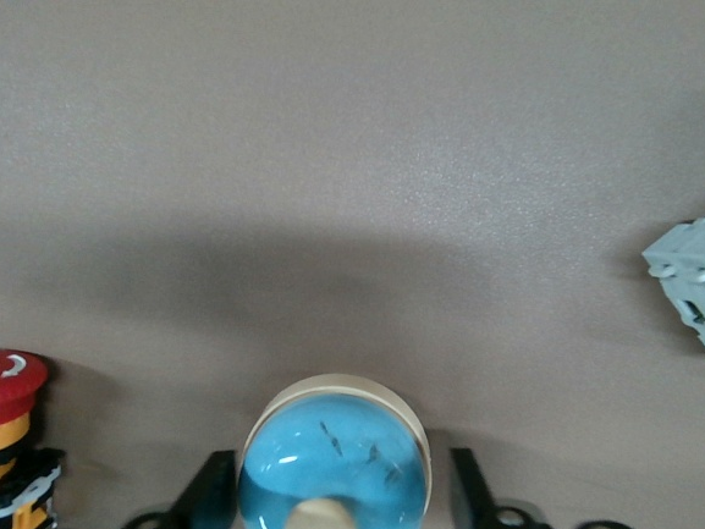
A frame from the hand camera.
- Report the horizontal and vertical correction that brings the gripper in line with the red-capped orange push-button. I need it in inches.
- Left: 4.1 inches; up: 1.4 inches.
- Work out how far the red-capped orange push-button is from the camera's viewpoint. I need it in inches.
- 5.9 inches.
